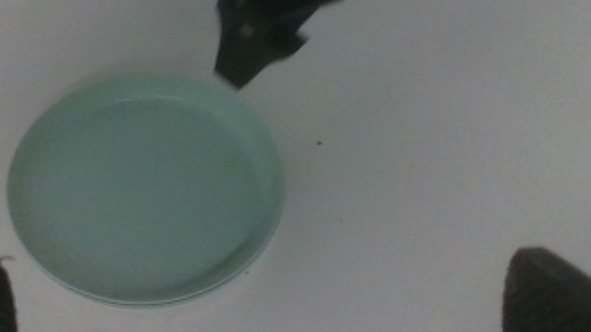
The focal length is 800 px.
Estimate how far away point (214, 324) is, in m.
0.504
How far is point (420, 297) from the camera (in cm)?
52.2
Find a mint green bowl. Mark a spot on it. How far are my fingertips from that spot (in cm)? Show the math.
Where the fingertips would meet: pixel (266, 305), depth ≈ 11.9 cm
Mint green bowl: pixel (145, 188), depth ≈ 55.6 cm
Forward = object depth - fingertip depth = 55.6 - 11.9 = 43.7 cm
Right of the fingertips ≈ -7.1 cm
Down from the fingertips ≈ 2.3 cm
Straight-line distance = sqrt(forward^2 + right^2 + down^2) = sqrt(43.7^2 + (-7.1)^2 + 2.3^2) = 44.3 cm
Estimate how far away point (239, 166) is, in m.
0.569
